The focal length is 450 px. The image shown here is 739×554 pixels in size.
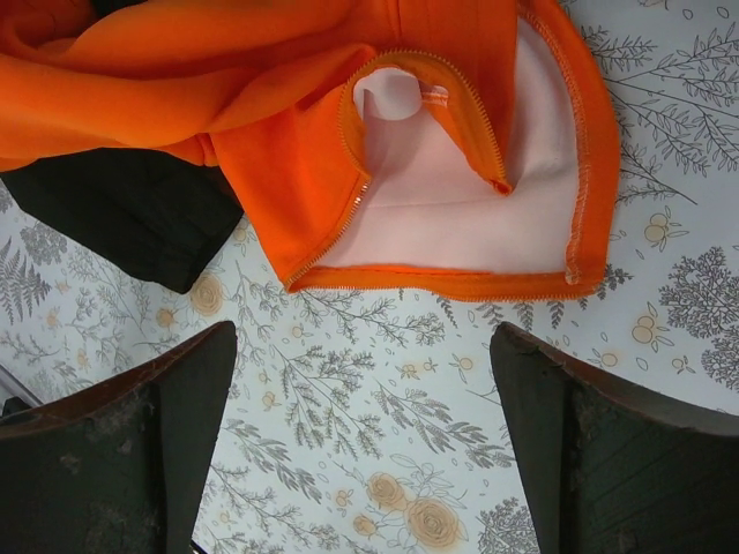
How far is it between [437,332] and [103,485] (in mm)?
259

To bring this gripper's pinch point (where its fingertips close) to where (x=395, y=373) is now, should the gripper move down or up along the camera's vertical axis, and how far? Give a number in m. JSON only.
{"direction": "down", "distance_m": 0.052}

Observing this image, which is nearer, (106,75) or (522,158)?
(106,75)

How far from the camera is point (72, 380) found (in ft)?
1.579

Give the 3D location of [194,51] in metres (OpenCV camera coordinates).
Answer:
(-0.085, -0.112, 0.221)

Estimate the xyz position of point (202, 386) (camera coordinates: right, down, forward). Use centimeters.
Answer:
(-4.4, 2.9, 12.1)

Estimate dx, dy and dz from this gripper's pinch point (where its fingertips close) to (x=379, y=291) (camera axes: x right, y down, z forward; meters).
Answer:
(0.011, -0.008, 0.182)

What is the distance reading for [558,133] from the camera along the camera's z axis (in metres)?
0.252

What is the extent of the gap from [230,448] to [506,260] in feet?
0.964

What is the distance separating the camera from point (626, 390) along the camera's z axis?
8.9cm

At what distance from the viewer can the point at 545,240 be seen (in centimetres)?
26.8

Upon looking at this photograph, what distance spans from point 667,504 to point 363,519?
0.337 m

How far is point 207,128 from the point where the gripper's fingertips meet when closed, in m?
0.146

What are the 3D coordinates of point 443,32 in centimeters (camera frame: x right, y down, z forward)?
(4.2, -13.4, 24.5)

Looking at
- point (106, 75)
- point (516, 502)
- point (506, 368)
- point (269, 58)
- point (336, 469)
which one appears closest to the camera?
point (506, 368)

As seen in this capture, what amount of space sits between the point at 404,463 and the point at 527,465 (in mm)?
237

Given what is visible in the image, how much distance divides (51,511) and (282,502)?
36.2cm

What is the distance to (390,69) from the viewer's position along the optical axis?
0.679 ft

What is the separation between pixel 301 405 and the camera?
1.211 ft

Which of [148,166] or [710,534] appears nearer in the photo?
[710,534]

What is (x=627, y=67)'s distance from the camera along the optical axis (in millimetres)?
255

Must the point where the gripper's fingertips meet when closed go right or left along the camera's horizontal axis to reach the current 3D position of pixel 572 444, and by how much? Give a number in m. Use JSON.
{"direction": "right", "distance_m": 0.045}

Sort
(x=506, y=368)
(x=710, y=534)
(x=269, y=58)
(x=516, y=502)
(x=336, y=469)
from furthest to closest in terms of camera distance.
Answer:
(x=336, y=469)
(x=516, y=502)
(x=269, y=58)
(x=506, y=368)
(x=710, y=534)

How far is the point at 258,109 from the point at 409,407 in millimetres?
225

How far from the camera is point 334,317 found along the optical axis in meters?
0.348

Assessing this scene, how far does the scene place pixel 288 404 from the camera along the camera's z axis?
0.374 metres
